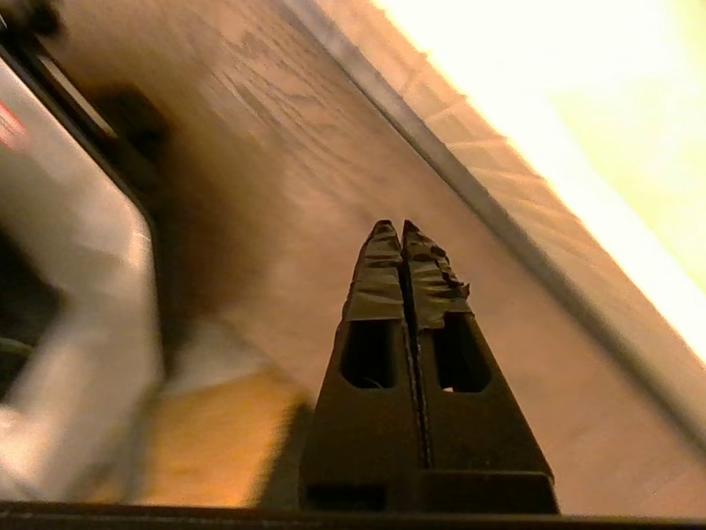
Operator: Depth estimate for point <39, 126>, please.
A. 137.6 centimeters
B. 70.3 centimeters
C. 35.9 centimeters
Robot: C. 35.9 centimeters
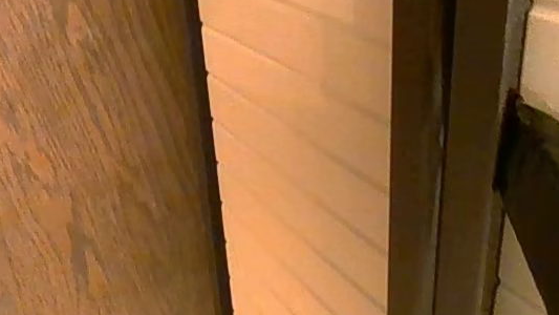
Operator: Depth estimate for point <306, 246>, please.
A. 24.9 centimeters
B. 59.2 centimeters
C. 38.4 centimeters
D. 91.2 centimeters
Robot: A. 24.9 centimeters
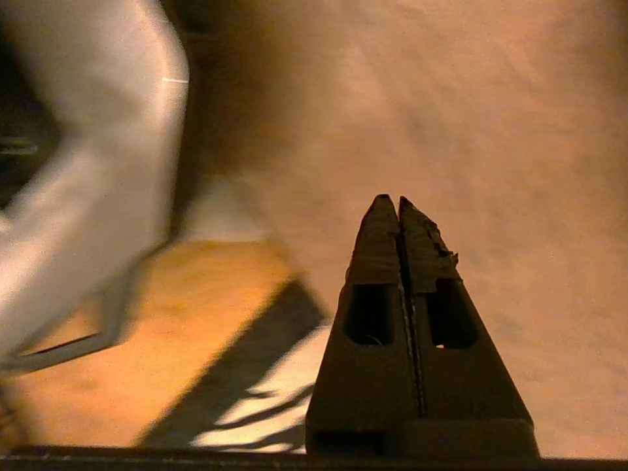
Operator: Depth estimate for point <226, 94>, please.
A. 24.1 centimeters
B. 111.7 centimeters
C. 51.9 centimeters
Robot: C. 51.9 centimeters
